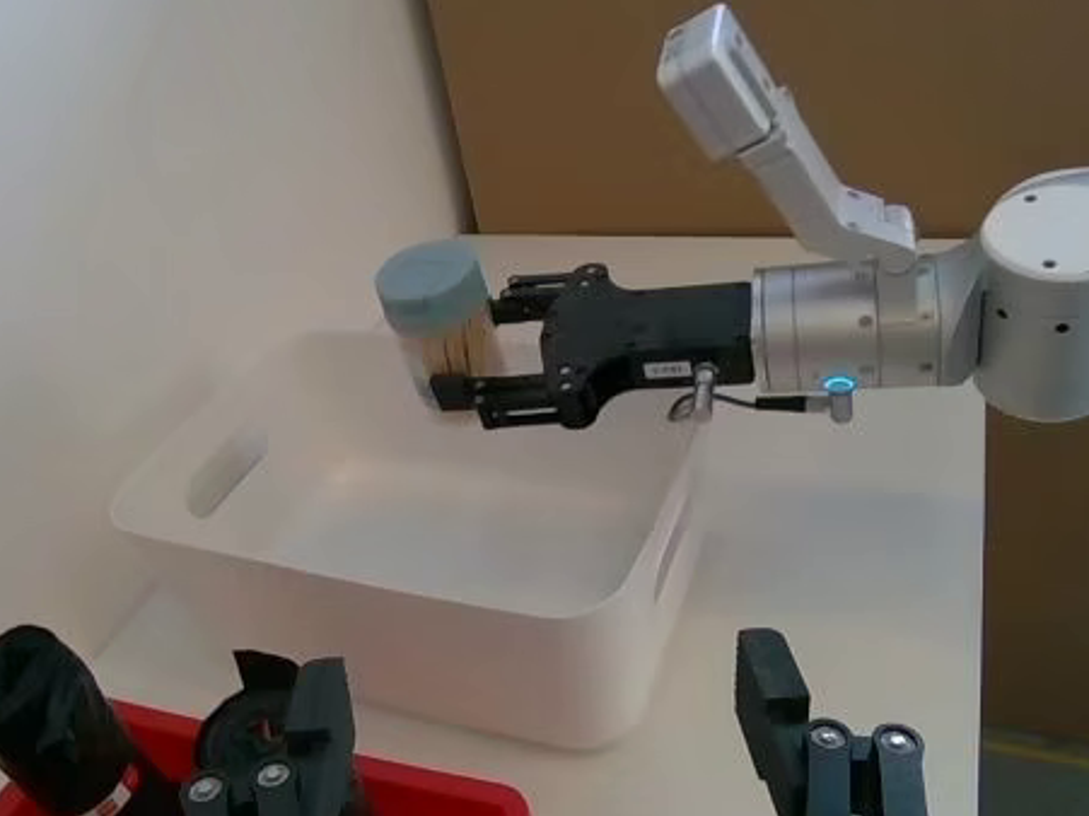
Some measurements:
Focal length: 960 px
Which is the closer of the two, the white box near (491, 575) or the pale blue lid near (433, 286)?

the pale blue lid

Quick check: width of the pale blue lid near (433, 286)? Measure in cm. Roughly is fine.

about 5cm

